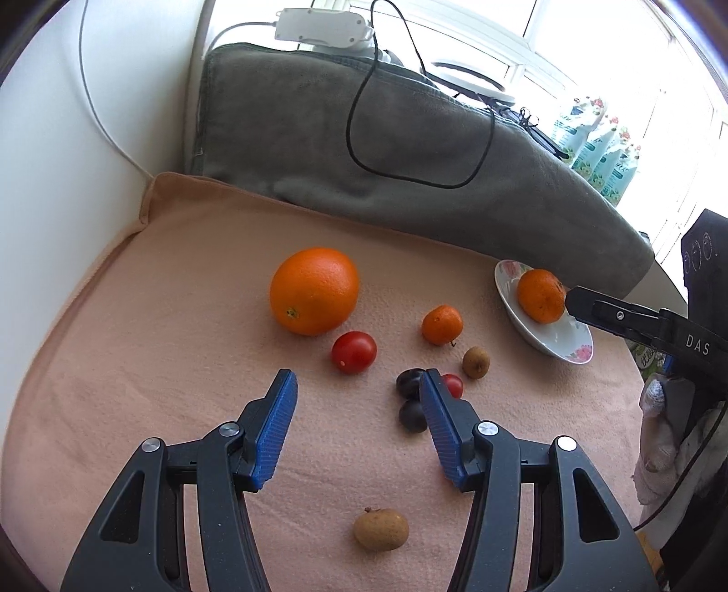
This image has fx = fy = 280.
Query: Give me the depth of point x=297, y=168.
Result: 29.8 centimeters
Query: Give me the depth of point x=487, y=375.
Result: 23.5 centimeters
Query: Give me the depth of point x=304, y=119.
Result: 25.4 centimeters
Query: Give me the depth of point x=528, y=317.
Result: 31.2 centimeters
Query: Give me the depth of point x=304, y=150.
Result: 28.1 centimeters
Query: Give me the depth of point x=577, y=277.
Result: 39.1 centimeters
